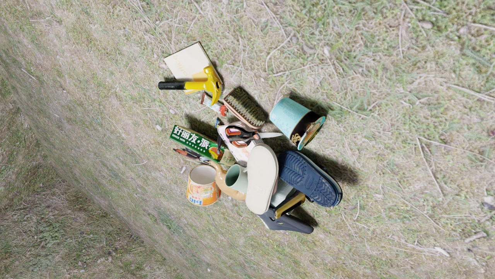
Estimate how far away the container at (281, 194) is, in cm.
122.6
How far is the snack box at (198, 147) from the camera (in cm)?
129.9
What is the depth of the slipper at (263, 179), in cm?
113.6
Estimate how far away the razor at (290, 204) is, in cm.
113.5
